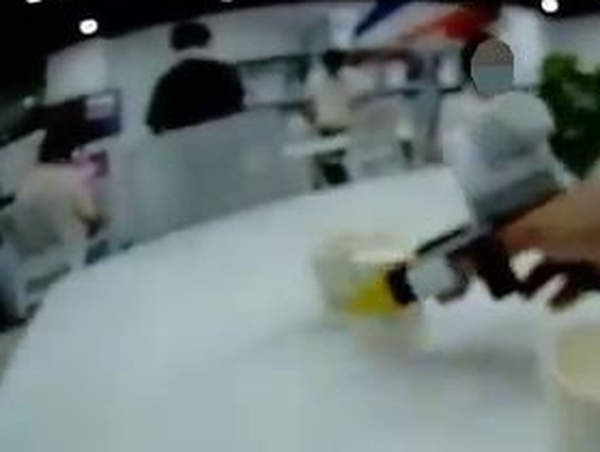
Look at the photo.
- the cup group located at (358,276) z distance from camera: 37.3 centimeters
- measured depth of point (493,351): 33.9 centimeters
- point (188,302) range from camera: 62.8 centimeters
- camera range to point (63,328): 68.1 centimeters
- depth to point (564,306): 29.7 centimeters
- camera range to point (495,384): 29.8 centimeters
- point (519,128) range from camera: 25.5 centimeters
